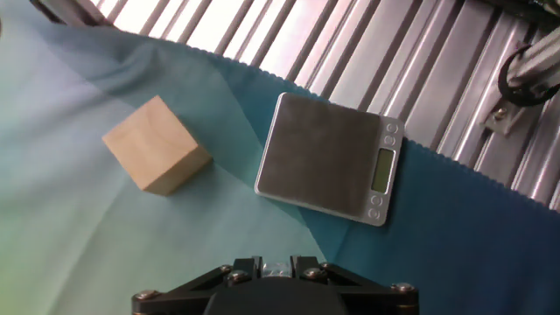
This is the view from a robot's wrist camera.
The distance from the camera to the point at [199, 240] is 0.373 meters.
The picture puts the point at [192, 56] at a depth of 0.401 meters.
distance from the point at [192, 56] to the point at [469, 274] is roughly 0.337 meters
Along the camera's viewing axis, the point at [276, 228] is 0.373 meters out.
